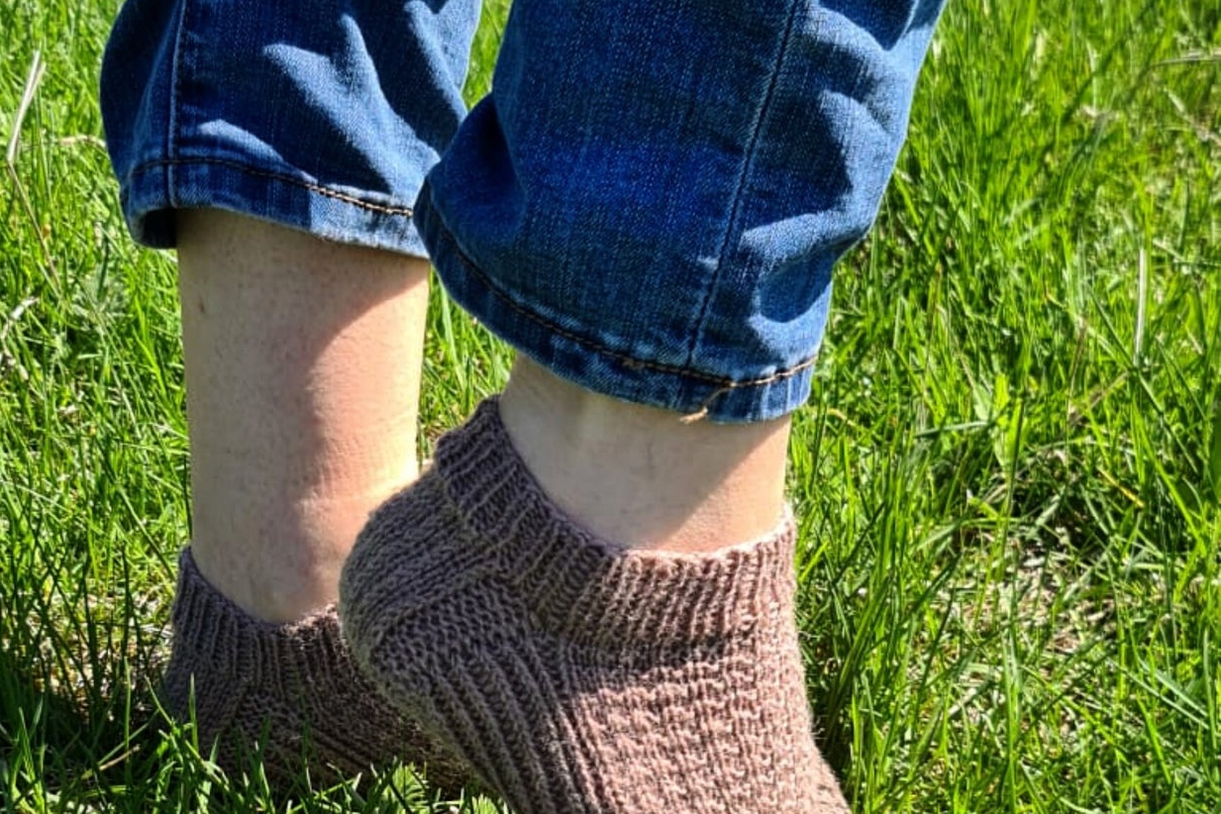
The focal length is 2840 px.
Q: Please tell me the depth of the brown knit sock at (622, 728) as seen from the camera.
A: 815 mm.
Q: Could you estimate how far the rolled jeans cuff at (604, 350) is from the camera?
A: 746 mm.
